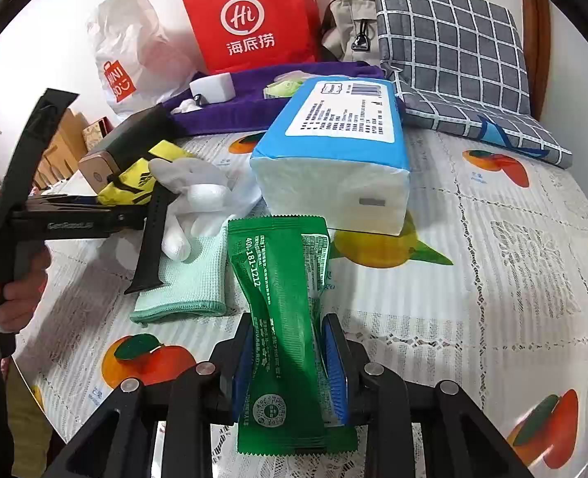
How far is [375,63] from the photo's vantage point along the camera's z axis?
33.8 centimetres

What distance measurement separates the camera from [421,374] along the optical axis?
9.9 cm

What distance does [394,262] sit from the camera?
0.142 meters

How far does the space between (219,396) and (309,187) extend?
0.378ft

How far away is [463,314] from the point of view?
11.3 centimetres

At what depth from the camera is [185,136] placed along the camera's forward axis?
0.318 metres

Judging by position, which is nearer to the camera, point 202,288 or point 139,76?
point 202,288

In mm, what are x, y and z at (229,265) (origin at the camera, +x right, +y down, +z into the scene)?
(-42, 17, 159)

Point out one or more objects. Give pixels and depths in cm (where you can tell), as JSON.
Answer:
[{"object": "green sachet", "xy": [285, 326], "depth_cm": 10.3}, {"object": "black watch band", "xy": [151, 244]}, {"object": "blue tissue pack", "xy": [334, 149], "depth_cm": 12.8}]

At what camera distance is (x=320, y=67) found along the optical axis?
0.371 metres

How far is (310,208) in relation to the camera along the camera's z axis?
0.157 metres

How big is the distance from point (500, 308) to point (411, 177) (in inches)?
4.88

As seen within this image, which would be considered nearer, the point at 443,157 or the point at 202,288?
the point at 202,288

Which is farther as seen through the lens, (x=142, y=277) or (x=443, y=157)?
(x=443, y=157)

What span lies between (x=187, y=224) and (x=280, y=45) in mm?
391

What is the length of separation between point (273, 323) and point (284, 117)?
5.29 inches

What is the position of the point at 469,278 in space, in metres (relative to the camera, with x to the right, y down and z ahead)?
(0.107, 0.022, 0.126)

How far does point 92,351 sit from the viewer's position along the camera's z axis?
130mm
